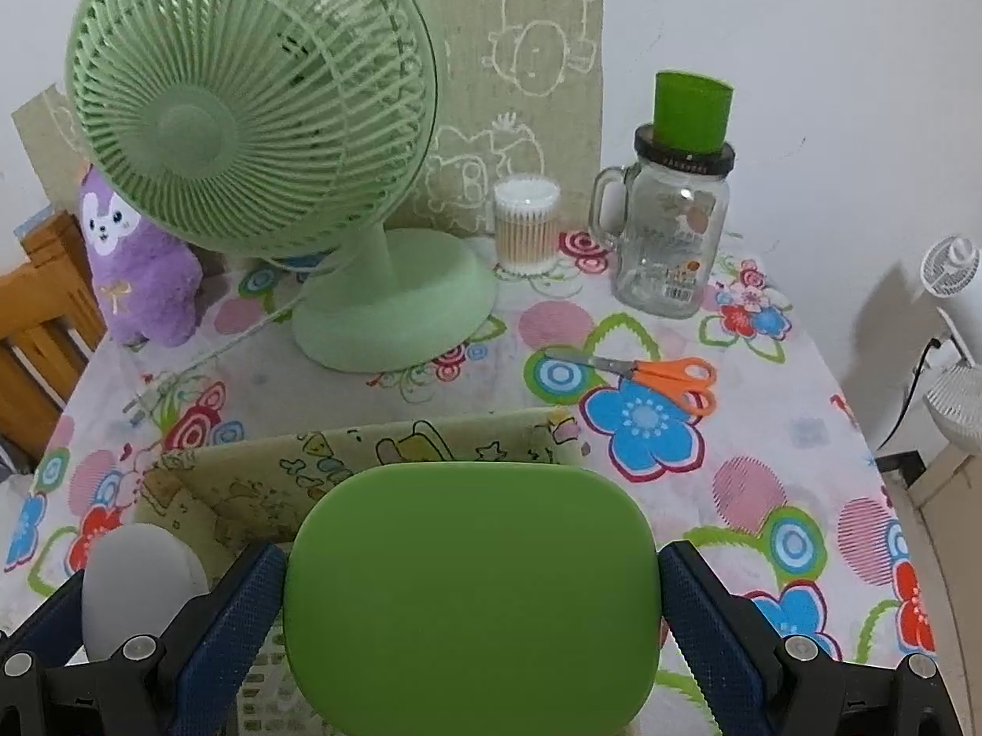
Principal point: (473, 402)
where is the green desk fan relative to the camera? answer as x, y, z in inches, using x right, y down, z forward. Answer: (-3.6, -4.8, 6.5)
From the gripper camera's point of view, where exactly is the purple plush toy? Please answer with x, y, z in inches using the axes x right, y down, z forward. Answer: (-11.7, -5.1, 13.5)
